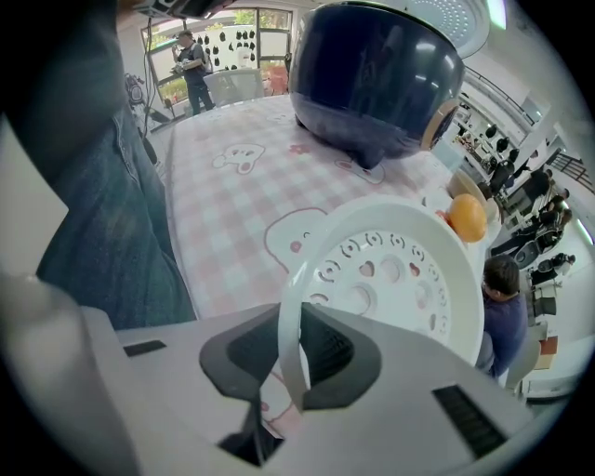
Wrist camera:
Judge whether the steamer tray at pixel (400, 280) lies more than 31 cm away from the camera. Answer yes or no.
no
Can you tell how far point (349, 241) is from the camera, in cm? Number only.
13.9
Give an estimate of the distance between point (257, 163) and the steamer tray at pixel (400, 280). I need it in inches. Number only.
10.1
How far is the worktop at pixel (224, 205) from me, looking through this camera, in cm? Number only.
16.6
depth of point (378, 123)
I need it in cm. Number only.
13.1
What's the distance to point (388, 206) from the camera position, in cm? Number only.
13.2
